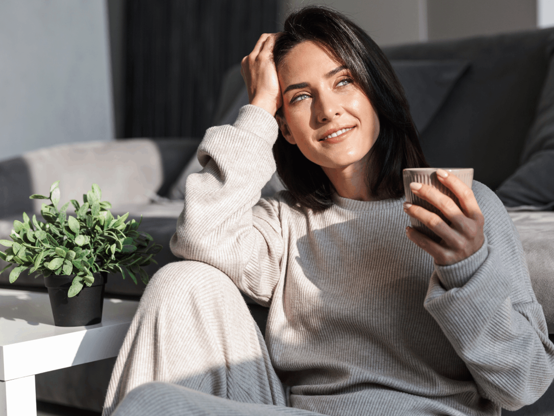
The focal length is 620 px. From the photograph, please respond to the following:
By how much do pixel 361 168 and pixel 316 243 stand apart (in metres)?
0.15

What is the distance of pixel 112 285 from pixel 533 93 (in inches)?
49.9

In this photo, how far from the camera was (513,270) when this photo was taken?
0.88 m

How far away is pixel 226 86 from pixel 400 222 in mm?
1618

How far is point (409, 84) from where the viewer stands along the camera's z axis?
1.82m

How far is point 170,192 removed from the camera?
2.27 meters

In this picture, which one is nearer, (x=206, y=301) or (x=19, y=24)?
(x=206, y=301)

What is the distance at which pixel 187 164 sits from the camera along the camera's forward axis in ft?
7.65

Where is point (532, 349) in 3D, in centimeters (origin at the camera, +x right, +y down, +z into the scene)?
(33, 18, 81)

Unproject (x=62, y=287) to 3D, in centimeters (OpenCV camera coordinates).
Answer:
(-37, 14, 107)

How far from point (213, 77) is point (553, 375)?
3.63 metres

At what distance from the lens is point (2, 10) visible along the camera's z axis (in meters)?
2.68

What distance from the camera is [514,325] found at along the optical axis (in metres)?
0.80

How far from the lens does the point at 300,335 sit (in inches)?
39.7

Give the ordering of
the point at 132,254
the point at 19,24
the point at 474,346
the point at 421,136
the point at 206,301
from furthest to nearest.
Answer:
the point at 19,24
the point at 421,136
the point at 132,254
the point at 206,301
the point at 474,346

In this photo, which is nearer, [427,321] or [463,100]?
[427,321]

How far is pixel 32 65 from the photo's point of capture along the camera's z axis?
2806mm

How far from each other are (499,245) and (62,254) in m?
0.69

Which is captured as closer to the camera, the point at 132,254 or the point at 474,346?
the point at 474,346

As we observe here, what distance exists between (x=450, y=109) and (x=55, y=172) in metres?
1.31

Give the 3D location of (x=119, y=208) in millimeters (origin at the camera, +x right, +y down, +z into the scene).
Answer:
(-507, 0, 2005)

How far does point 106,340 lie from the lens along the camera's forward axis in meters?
1.06

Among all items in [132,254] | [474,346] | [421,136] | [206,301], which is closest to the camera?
[474,346]
